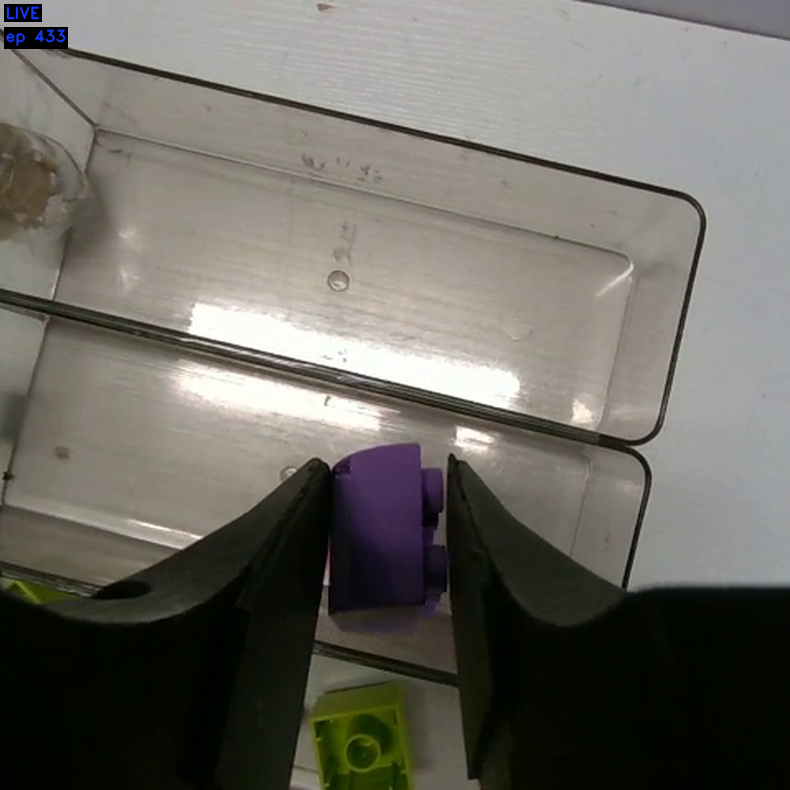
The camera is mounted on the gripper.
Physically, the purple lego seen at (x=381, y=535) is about 3.2 cm in length.
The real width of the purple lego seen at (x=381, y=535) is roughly 2.1 cm.
